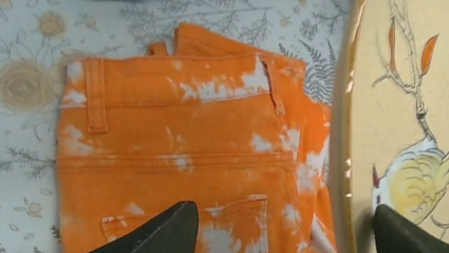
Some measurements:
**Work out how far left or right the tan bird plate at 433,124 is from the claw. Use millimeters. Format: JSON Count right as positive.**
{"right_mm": 67}

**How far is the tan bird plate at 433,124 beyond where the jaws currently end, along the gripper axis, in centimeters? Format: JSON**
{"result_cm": 4.9}

